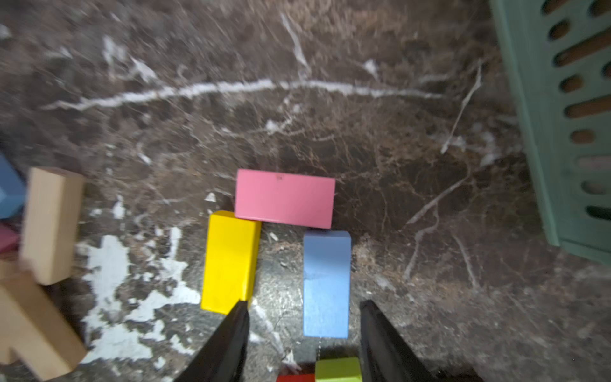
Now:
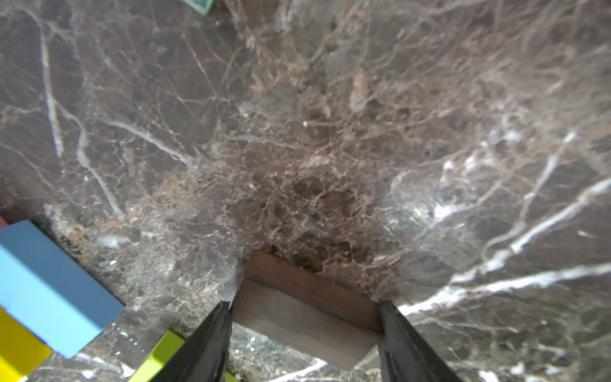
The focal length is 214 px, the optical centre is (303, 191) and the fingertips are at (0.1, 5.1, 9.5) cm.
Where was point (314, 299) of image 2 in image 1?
out of view
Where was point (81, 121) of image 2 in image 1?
[439, 222]
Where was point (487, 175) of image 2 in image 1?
out of view
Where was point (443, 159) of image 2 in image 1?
out of view
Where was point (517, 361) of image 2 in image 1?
out of view
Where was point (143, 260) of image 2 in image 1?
[390, 307]
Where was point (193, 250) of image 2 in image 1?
[427, 327]
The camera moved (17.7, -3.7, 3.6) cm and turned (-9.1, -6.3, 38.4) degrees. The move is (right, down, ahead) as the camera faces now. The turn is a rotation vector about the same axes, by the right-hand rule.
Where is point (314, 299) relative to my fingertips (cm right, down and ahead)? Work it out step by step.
Match in image 1: out of view, so can't triangulate
Depth by eye ~ 8.8 cm
Right of the camera ~ 0.5 cm
Down from the camera ~ 4.2 cm
From the fingertips = (right, down, depth) - fingertips = (0.5, 4.2, 8.8) - (0.1, 5.1, 9.5) = (0.4, -0.9, -0.7) cm
Between the fingers? maybe
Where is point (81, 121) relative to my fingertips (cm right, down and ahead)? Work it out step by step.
Match in image 1: (439, 222)
Lens distortion: small
With the camera's turn undone = (439, 222) rotated by (9.1, 6.3, -38.4) degrees = (454, 83)
Shift in x = 454 - 81 = 373 px
Pixels from centre = 454 - 303 = 151 px
Depth = (focal length * move right - pixels from centre * move ahead) / shift = (214 * 17.7 - 151 * 3.6) / 373 = (3787.8 - 543.6) / 373 = 3244.2 / 373 = 8.7 cm
Right of the camera ~ -9.1 cm
Down from the camera ~ -2.7 cm
From the fingertips = (right, down, depth) - fingertips = (-9.1, -2.7, 8.7) - (0.1, 5.1, 9.5) = (-9.2, -7.8, -0.8) cm
Between the fingers? no
